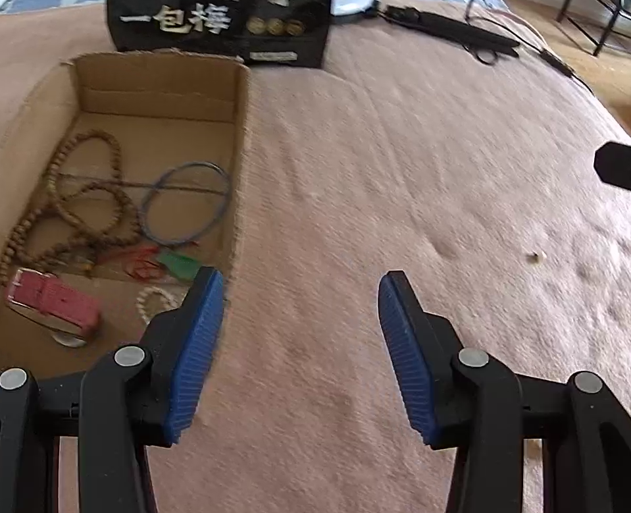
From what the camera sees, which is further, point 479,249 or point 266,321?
point 479,249

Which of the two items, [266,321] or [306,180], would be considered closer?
[266,321]

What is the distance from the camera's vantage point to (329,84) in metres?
0.392

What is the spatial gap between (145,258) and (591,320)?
1.157 ft

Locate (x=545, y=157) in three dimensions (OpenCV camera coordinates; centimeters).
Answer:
(25.3, -9.6, 38.4)

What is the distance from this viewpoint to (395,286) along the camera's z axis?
10.8 cm

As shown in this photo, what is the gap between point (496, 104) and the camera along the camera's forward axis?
426 mm

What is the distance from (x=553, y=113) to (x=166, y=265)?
48.1 cm

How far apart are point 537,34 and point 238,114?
63.1 cm

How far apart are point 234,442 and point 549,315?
0.245 metres

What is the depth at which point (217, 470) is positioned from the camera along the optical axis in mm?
203

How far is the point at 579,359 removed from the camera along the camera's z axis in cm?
26.6

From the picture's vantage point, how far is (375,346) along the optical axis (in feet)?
0.835

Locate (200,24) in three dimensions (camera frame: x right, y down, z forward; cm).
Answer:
(-11.5, -22.7, 34.4)

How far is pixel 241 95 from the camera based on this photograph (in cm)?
29.6

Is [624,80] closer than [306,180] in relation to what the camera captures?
No

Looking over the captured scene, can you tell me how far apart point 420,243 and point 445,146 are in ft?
0.396

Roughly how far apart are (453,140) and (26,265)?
38.4cm

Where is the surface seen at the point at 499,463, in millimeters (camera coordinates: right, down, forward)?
(30, 36, 56)

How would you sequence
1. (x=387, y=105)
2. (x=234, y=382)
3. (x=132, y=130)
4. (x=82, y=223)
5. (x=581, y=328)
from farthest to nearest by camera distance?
(x=387, y=105)
(x=132, y=130)
(x=581, y=328)
(x=82, y=223)
(x=234, y=382)

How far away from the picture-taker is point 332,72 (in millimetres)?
406

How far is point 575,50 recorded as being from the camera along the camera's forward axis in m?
1.374

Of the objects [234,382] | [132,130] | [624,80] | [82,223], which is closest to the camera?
[234,382]
